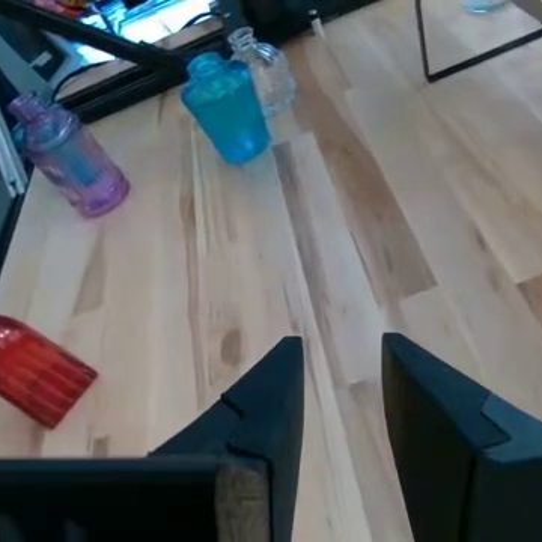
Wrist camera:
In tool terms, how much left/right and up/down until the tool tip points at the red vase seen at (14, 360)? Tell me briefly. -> Jog 20.4 cm to the left and 11.9 cm down.
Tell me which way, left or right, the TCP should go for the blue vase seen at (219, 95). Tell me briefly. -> Looks like left.
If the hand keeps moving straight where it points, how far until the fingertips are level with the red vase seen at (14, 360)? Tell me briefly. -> Roughly 19.4 cm.
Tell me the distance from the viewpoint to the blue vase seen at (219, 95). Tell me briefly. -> I'd estimate 44.5 cm.
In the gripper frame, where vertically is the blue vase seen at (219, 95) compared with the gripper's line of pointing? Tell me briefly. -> Target offset 5.0 cm up.
